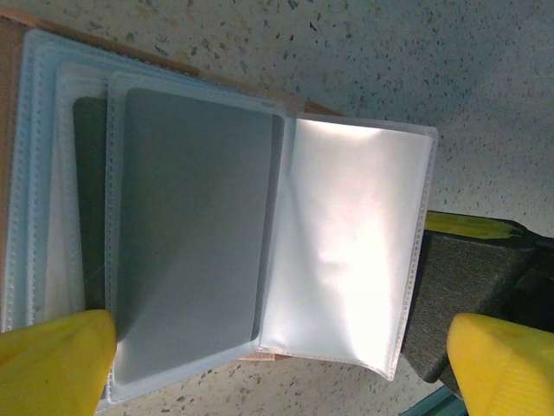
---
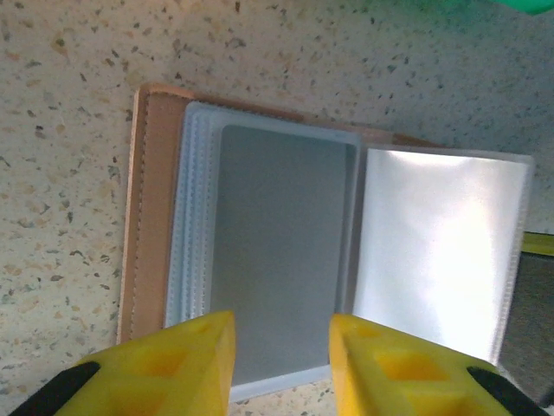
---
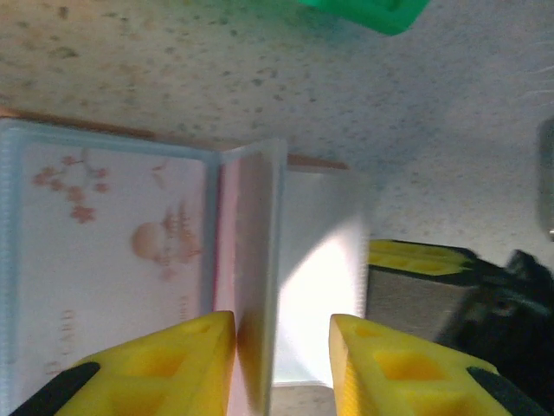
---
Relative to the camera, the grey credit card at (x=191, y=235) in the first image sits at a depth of 4 inches.
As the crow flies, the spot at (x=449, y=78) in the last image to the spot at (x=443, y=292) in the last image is 7 inches.
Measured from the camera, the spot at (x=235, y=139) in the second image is 5 inches away.
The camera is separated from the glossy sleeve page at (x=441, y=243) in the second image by 5 inches.
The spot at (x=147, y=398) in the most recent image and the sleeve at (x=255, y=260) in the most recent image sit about 2 inches from each other.
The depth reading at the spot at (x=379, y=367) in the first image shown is 5 inches.
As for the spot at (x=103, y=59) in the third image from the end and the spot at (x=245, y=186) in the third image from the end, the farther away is the spot at (x=245, y=186) in the third image from the end.
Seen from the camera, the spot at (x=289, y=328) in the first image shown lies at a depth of 5 inches.
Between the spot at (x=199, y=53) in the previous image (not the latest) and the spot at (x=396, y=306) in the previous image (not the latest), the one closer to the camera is the spot at (x=199, y=53) in the previous image (not the latest).
